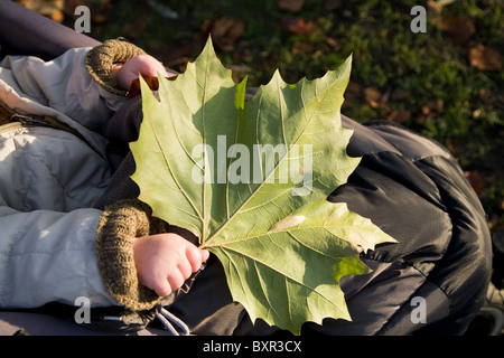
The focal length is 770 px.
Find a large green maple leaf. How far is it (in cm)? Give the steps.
Pixel: (258, 185)
Opposite edges: (184, 73), (347, 319)
Size in the image = √((347 − 184)² + (319 − 73)²) = 295 px
Physical size ≈ 21.8 cm
Depth = focal length × physical size / size in the image = 770 × 21.8 / 295 = 56.9 cm
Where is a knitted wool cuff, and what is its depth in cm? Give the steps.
Pixel: (122, 252)
Opposite edges: (123, 200), (128, 308)
Size in the image = √((128 − 123)² + (308 − 200)²) = 108 px
Physical size ≈ 7.9 cm
Depth = focal length × physical size / size in the image = 770 × 7.9 / 108 = 56.3 cm
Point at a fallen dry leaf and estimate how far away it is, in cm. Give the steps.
Pixel: (298, 26)
Opposite edges: (282, 22), (314, 29)
Size in the image = √((314 − 282)² + (29 − 22)²) = 33 px
Physical size ≈ 4.1 cm
Depth = focal length × physical size / size in the image = 770 × 4.1 / 33 = 95.7 cm
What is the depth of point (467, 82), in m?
0.954
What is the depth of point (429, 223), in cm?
64.6
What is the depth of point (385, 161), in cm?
66.3
